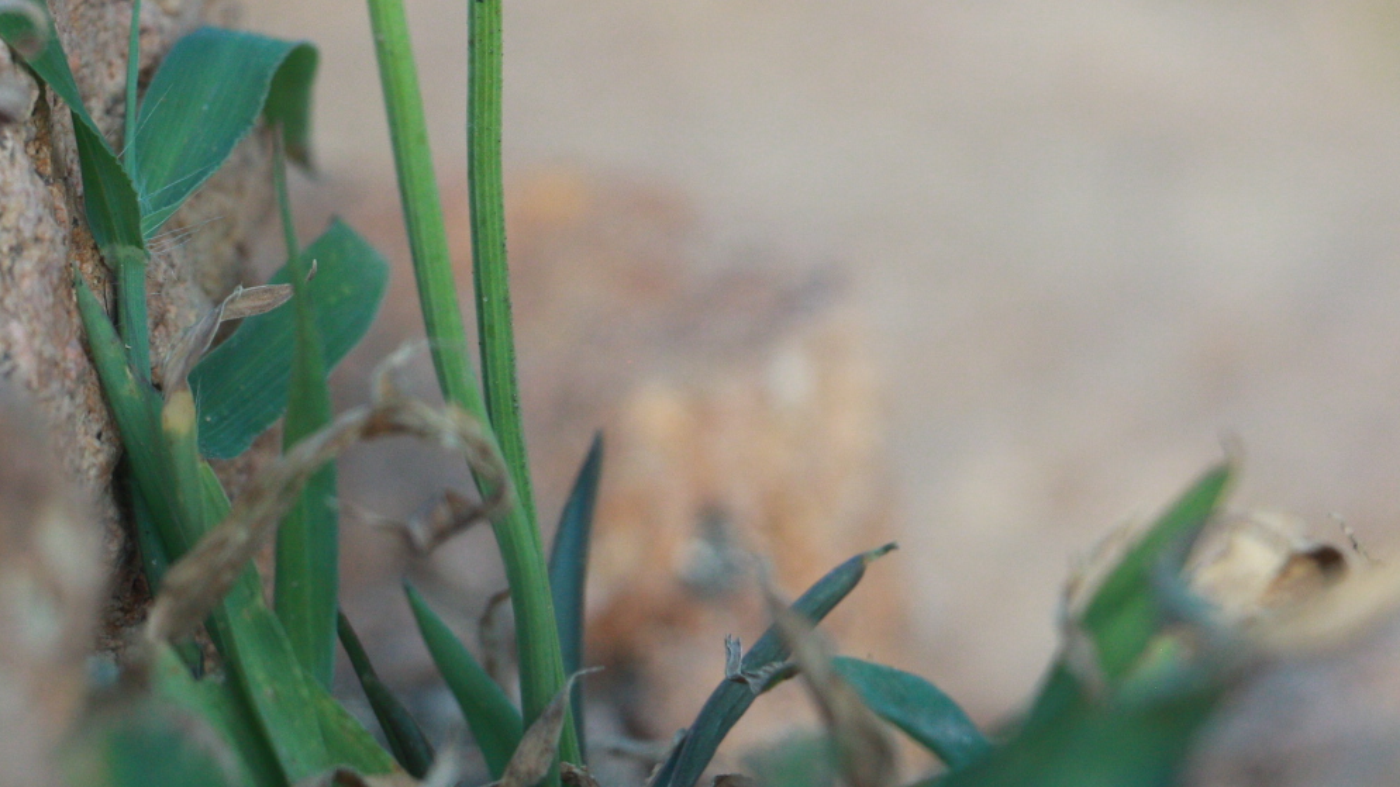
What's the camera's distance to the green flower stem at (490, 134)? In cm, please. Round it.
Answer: 27
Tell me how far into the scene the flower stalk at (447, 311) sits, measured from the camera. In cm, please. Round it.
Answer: 26
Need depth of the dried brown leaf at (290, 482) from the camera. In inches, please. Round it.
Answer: 9
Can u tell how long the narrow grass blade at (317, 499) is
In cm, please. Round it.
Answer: 5
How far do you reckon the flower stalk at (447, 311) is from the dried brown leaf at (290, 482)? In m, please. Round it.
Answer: 0.03
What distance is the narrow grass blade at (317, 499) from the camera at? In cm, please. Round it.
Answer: 27
